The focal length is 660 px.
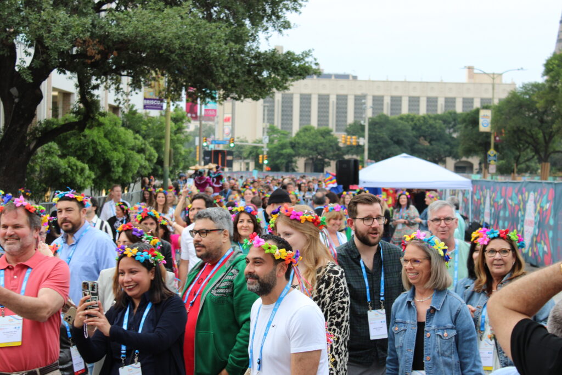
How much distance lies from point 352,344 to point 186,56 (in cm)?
963

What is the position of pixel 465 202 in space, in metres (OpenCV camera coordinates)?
(7.65, 0.64, 27.47)

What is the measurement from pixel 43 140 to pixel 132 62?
2.66 meters

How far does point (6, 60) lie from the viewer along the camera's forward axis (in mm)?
13727

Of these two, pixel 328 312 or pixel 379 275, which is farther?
pixel 379 275

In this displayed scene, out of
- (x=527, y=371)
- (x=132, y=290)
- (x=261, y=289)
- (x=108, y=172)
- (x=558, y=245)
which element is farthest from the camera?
(x=108, y=172)

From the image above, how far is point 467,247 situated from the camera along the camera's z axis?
280 inches

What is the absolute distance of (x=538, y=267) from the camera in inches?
632

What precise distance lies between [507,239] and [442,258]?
1044mm

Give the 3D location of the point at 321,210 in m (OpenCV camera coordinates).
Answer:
(0.68, 0.38, 11.20)

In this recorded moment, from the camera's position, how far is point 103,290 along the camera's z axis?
5.69m

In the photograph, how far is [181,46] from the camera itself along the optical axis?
13617 millimetres

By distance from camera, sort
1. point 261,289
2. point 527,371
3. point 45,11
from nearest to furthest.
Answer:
1. point 527,371
2. point 261,289
3. point 45,11

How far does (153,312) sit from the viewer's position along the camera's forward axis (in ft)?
14.6

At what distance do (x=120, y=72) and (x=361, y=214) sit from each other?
1095 centimetres

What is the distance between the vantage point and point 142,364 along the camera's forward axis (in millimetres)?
4332

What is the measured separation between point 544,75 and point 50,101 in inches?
1410

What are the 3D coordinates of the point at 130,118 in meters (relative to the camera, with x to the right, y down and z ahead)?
(-6.27, -2.87, 27.62)

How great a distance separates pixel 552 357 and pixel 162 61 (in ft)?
42.2

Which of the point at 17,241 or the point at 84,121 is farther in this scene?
the point at 84,121

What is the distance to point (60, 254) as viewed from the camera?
6297 mm

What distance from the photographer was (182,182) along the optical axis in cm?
3828

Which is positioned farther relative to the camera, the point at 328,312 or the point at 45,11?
the point at 45,11
